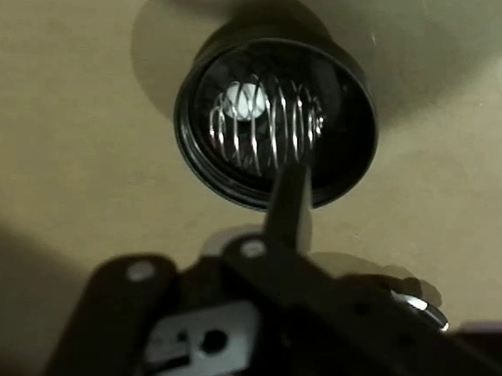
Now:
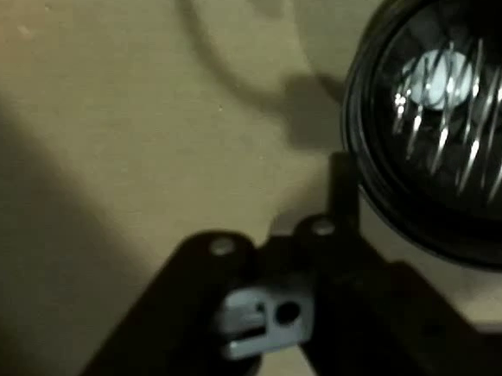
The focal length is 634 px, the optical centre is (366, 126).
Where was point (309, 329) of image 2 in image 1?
on the gripper
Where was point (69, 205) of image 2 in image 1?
[30, 255]
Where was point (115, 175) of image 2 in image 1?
[56, 224]
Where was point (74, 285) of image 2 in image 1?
[53, 311]
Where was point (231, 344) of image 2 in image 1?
on the gripper
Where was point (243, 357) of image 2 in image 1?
on the gripper
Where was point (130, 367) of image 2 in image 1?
on the gripper
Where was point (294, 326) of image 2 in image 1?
on the gripper
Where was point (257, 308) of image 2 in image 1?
on the gripper
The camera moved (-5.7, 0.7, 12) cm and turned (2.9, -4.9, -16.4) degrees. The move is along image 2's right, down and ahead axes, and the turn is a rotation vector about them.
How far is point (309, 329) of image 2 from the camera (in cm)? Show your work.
Same point in image 1: it moves with the camera, so can't triangulate
Estimated depth ≈ 12.0 cm
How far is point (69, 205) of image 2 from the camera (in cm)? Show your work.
Same point in image 1: (30, 255)
Lens distortion: small
With the camera's turn undone = (30, 255) rotated by (-2.9, 4.9, 16.4) degrees = (68, 193)
Disparity in y = 193 - 205 = -12 px
Pixels from centre = 193 - 126 = 67 px
Depth = (focal length · move down - pixels from centre · move ahead) / disparity = (634 · 0.7 - 67 · 12) / (-12) = (443.8 - 804) / (-12) = -360.2 / (-12) = 30.0 cm
